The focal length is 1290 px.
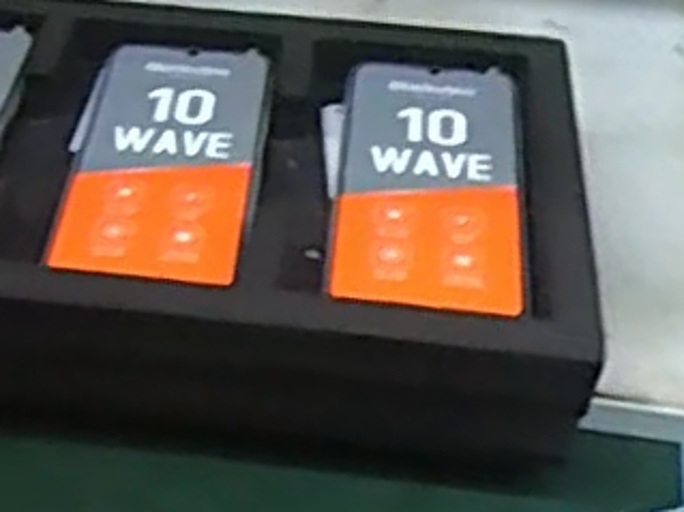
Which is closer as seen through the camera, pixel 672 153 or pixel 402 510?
pixel 402 510

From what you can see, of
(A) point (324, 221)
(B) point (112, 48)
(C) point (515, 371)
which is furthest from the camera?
(B) point (112, 48)

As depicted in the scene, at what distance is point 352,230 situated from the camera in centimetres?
52.9

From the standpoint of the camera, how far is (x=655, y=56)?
75.8cm

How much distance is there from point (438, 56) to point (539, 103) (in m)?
0.059

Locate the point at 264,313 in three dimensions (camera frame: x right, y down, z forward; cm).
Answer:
(-2.8, 2.1, 47.3)

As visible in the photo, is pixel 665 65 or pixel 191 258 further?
pixel 665 65

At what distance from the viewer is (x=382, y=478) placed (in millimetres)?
525

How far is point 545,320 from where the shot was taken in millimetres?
483

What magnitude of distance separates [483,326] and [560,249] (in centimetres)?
6.3

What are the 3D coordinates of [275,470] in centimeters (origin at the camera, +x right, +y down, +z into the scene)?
(-2.7, 8.6, 51.9)

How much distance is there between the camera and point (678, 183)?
66.0 centimetres

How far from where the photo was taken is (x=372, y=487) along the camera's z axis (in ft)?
1.709

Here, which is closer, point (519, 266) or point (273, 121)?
point (519, 266)

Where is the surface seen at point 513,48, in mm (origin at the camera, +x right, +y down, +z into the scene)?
(81, -99, 631)

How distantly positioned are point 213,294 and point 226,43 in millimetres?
186

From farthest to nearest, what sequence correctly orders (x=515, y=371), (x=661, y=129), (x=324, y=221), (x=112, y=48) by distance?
(x=661, y=129), (x=112, y=48), (x=324, y=221), (x=515, y=371)

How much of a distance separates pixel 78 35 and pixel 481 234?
0.226m

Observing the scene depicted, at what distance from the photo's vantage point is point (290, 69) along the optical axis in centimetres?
60.8

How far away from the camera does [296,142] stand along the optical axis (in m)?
0.603

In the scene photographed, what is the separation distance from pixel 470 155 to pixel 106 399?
7.55 inches

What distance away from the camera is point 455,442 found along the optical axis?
50.8 centimetres

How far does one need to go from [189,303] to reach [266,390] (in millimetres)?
49
